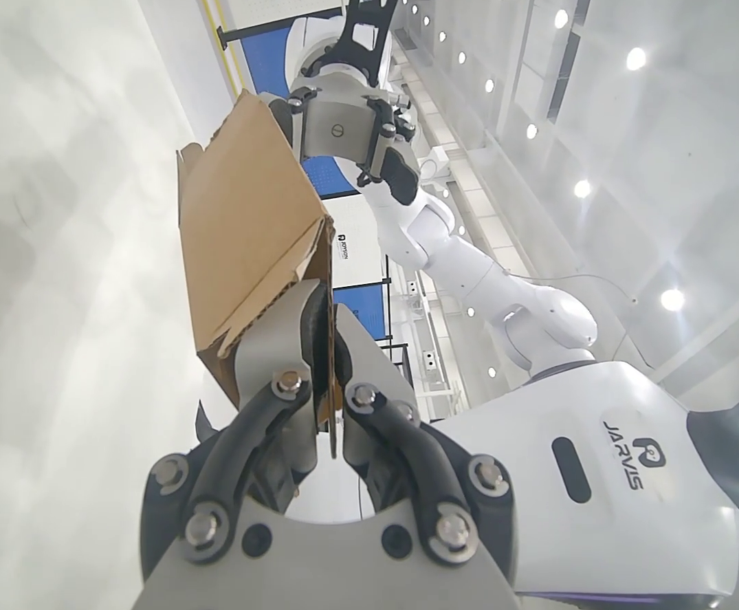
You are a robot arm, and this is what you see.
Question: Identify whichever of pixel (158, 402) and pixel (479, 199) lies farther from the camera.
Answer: pixel (479, 199)

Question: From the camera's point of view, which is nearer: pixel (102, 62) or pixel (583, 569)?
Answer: pixel (102, 62)

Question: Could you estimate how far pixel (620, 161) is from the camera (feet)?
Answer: 12.2

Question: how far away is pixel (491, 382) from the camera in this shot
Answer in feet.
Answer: 16.8

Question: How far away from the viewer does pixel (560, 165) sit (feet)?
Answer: 14.8

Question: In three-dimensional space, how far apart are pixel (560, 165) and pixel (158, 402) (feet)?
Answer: 17.5

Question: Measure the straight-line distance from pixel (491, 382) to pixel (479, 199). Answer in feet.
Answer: 10.0

